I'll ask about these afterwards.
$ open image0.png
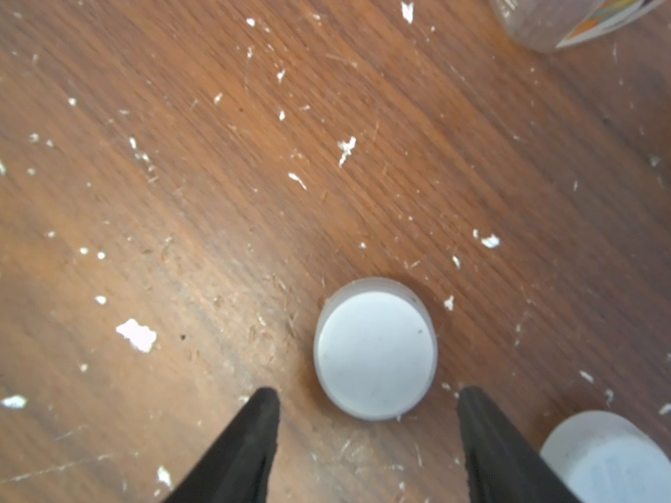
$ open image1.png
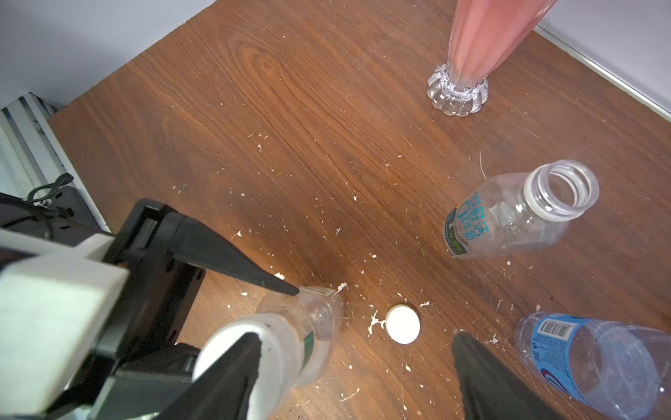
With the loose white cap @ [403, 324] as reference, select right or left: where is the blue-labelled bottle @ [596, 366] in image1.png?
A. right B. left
A. right
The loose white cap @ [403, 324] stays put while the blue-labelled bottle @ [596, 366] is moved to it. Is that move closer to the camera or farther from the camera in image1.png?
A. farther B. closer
A. farther
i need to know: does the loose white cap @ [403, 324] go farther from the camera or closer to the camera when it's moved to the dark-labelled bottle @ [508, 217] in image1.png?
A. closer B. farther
A. closer
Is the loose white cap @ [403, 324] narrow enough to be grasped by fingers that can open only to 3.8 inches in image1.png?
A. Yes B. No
A. Yes
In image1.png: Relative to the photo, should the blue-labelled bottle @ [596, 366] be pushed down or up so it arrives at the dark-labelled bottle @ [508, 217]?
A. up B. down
A. up
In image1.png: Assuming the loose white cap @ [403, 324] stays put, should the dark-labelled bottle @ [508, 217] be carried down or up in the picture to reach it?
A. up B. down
B. down
